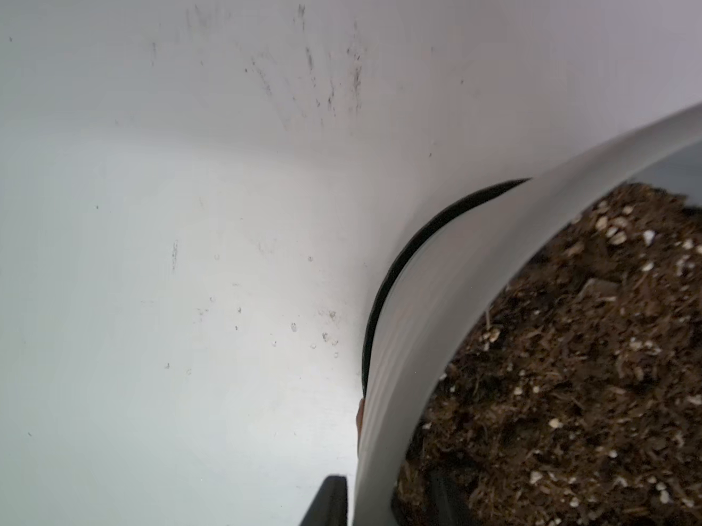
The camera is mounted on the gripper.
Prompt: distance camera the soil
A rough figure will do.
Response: 0.15 metres

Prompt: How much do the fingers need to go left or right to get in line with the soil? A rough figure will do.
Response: 0.10 metres right

